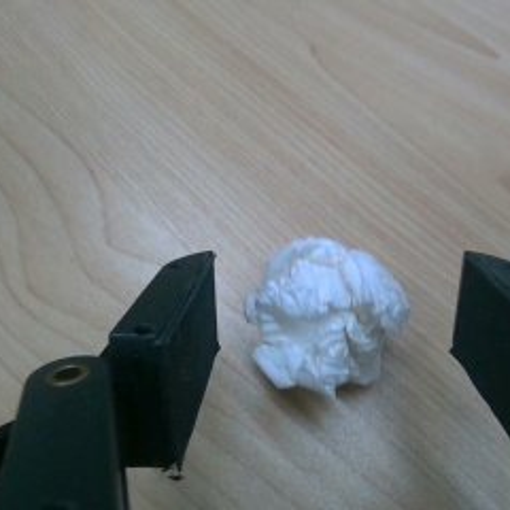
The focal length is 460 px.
How wide is the crumpled paper wad at <328, 315> where the fingers would close on it?
32 mm

How far does the crumpled paper wad at <328, 315> lie from the point of view of this shot?
99 mm

